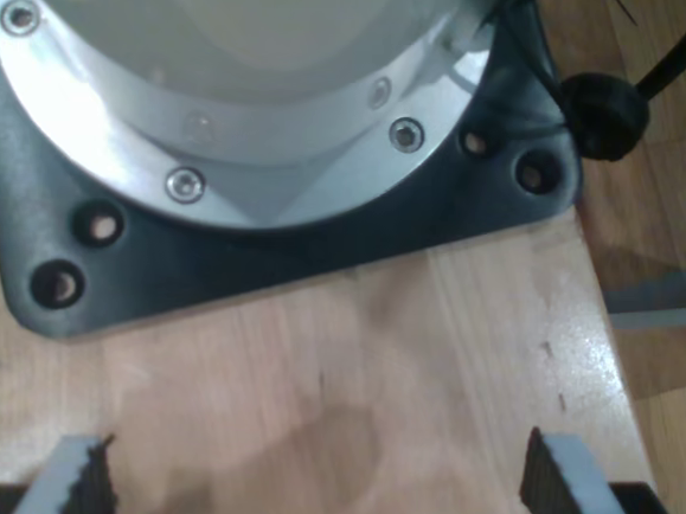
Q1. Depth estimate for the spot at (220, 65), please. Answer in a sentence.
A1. The camera sees the spot at (220, 65) at a depth of 8.6cm.

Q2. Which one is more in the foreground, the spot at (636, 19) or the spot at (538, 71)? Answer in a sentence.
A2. Between the spot at (636, 19) and the spot at (538, 71), the one more in the foreground is the spot at (538, 71).

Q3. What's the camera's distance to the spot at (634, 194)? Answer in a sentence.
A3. The distance between the camera and the spot at (634, 194) comes out to 103.8cm.

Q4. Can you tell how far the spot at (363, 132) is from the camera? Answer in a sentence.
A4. The spot at (363, 132) appears at a camera distance of 12.2cm.

